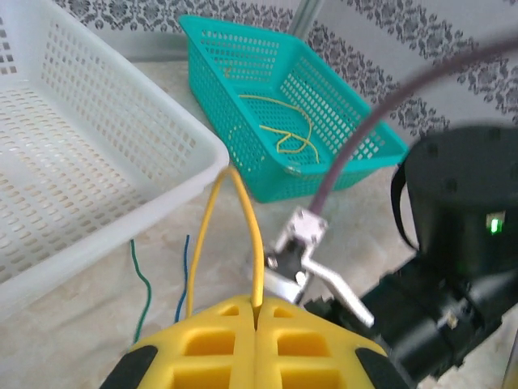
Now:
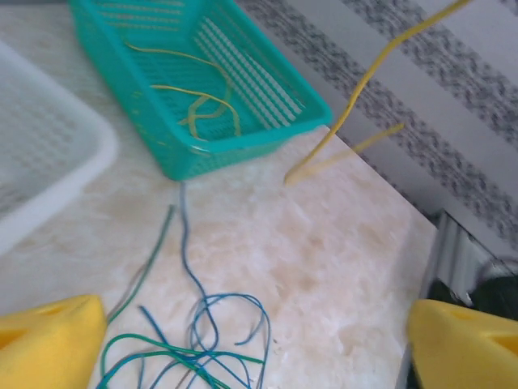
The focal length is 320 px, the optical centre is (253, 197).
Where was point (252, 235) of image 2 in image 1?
[329, 259]
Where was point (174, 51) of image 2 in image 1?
[264, 97]
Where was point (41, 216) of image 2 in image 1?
[174, 204]
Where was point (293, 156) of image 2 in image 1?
[369, 193]
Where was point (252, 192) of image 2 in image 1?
[329, 221]
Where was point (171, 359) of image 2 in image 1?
hidden
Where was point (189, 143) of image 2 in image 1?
[283, 163]
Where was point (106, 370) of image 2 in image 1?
hidden
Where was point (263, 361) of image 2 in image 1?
hidden
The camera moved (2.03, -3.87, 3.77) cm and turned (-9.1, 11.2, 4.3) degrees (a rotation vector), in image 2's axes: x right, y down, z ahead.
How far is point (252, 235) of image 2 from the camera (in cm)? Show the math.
Match in image 1: (329, 259)
Lens distortion: small
With the camera's turn undone = (329, 259) rotated by (9.1, -11.2, -4.3) degrees = (267, 203)
Shift in y = 203 - 235 = -32 px
Pixels from centre = 203 - 197 = 6 px
Depth = (focal length * move down - pixels from centre * move ahead) / shift = (320 * (-3.87) - 6 * 3.77) / (-32) = (-1238.4 - 22.62) / (-32) = -1261.02 / (-32) = 39.4 cm
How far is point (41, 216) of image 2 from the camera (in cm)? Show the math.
Match in image 1: (174, 204)
Lens distortion: small
With the camera's turn undone = (174, 204) rotated by (9.1, -11.2, -4.3) degrees = (101, 160)
Shift in x = 101 - 41 = 60 px
Pixels from centre = 101 - 253 = -152 px
Depth = (focal length * move right - pixels from centre * move ahead) / shift = (320 * 2.03 - (-152) * 3.77) / 60 = (649.6 - (-573.04)) / 60 = 1222.64 / 60 = 20.4 cm
